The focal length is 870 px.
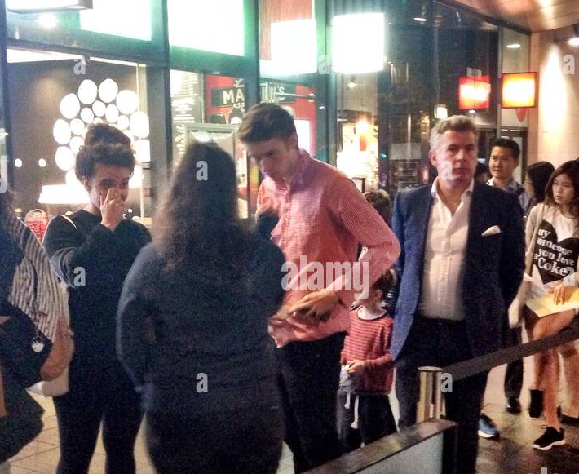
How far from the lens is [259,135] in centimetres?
365

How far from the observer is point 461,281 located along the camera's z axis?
4356 mm

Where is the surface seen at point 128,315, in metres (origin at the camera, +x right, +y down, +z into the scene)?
(-0.53, 0.26, 2.89)

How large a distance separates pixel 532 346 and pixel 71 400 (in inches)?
76.9

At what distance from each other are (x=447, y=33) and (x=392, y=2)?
255 cm

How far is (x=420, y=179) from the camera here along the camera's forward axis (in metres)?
15.7

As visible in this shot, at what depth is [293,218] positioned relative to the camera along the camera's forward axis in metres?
3.90

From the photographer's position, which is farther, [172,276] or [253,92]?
[253,92]

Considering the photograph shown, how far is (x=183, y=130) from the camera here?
10719 mm

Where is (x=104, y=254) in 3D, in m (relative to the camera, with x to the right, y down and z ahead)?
(-0.79, 0.08, 3.80)

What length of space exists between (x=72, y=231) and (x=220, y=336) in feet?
4.28

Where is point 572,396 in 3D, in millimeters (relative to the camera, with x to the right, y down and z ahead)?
(2158, 1217, 6521)

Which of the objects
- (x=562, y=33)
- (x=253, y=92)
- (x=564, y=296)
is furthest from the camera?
(x=562, y=33)

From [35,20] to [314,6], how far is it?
5251 mm

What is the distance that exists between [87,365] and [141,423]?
26.8 inches

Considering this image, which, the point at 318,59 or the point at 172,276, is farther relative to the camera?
the point at 318,59

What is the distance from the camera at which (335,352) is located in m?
3.82

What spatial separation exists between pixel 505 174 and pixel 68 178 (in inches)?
188

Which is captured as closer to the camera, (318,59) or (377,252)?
(377,252)

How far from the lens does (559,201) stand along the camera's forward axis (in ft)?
20.8

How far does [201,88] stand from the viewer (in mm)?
11067

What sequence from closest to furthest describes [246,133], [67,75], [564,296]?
[246,133] → [564,296] → [67,75]

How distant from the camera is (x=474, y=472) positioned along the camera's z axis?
465cm
